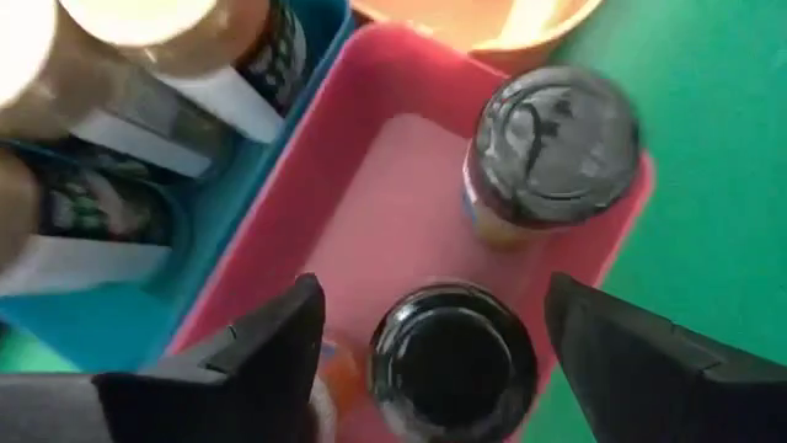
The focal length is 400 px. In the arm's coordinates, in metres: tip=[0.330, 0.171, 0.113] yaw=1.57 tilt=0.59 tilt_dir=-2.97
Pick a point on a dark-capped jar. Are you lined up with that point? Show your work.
Dark-capped jar: at (454, 362)
Going straight down, the gripper lands at: (434, 294)
Gap right in the picture ≈ 0.005 m
Gap up in the picture ≈ -0.017 m
Picture right, in the arm's axes = (cos(yaw), sin(yaw)) = (cos(1.57), sin(1.57)) = (0.001, 1.000)
Picture up, in the arm's axes = (-sin(yaw), cos(yaw)) = (-1.000, 0.001)
Move = gap right · picture right + gap up · picture up = 0.005 · (0.001, 1.000) + (-0.017) · (-1.000, 0.001) = (0.017, 0.005) m
New position = tip + move = (0.330, 0.171) + (0.017, 0.005) = (0.347, 0.176) m
Distance to move = √(0.017² + 0.005²) = 0.018 m
Lined up (within 0.02 m)? 0.018 < 0.02, so yes
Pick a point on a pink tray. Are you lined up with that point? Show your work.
Pink tray: at (383, 172)
Going straight down, the gripper lands at: (434, 294)
Gap right in the picture ≈ -0.029 m
Gap up in the picture ≈ 0.071 m
Picture right, in the arm's axes = (cos(yaw), sin(yaw)) = (cos(1.57), sin(1.57)) = (0.001, 1.000)
Picture up, in the arm's axes = (-sin(yaw), cos(yaw)) = (-1.000, 0.001)
Move = gap right · picture right + gap up · picture up = -0.029 · (0.001, 1.000) + 0.071 · (-1.000, 0.001) = (-0.071, -0.029) m
New position = tip + move = (0.330, 0.171) + (-0.071, -0.029) = (0.259, 0.142) m
Distance to move = √((-0.071)² + (-0.029)²) = 0.077 m
Lined up (within 0.02 m)? 0.077 ≥ 0.02, so no
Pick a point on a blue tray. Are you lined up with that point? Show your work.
Blue tray: at (308, 74)
Going straight down, the gripper lands at: (434, 294)
Gap right in the picture ≈ -0.055 m
Gap up in the picture ≈ 0.100 m
Picture right, in the arm's axes = (cos(yaw), sin(yaw)) = (cos(1.57), sin(1.57)) = (0.001, 1.000)
Picture up, in the arm's axes = (-sin(yaw), cos(yaw)) = (-1.000, 0.001)
Move = gap right · picture right + gap up · picture up = -0.055 · (0.001, 1.000) + 0.100 · (-1.000, 0.001) = (-0.100, -0.055) m
New position = tip + move = (0.330, 0.171) + (-0.100, -0.055) = (0.230, 0.116) m
Distance to move = √((-0.100)² + (-0.055)²) = 0.114 m
Lined up (within 0.02 m)? 0.114 ≥ 0.02, so no
